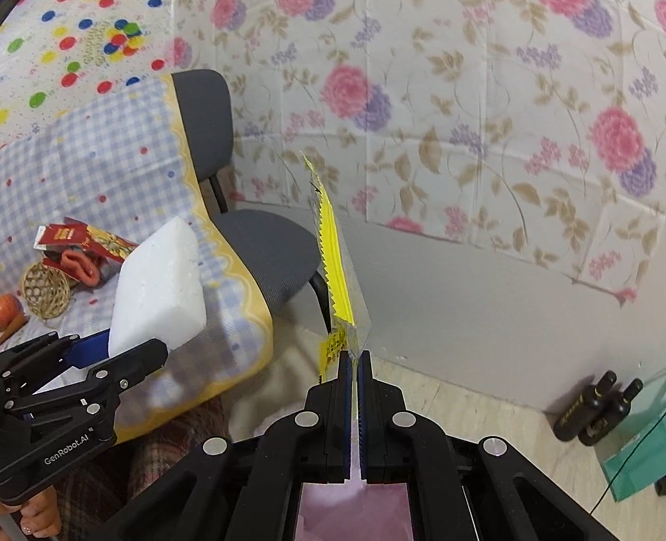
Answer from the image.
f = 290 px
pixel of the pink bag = (354, 530)
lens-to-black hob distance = Not in view.
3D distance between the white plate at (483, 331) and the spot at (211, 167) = Not in view.
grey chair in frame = Yes.
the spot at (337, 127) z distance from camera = 551 mm.
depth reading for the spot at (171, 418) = 289 mm.
